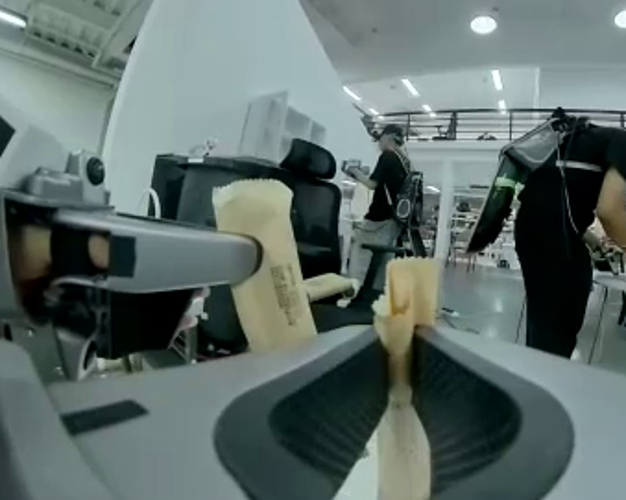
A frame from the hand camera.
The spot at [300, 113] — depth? 293.8 centimeters.
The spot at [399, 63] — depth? 571.6 centimeters.
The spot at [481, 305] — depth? 259.9 centimeters.
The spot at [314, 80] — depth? 328.8 centimeters.
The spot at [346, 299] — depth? 126.2 centimeters.
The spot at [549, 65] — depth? 362.3 centimeters.
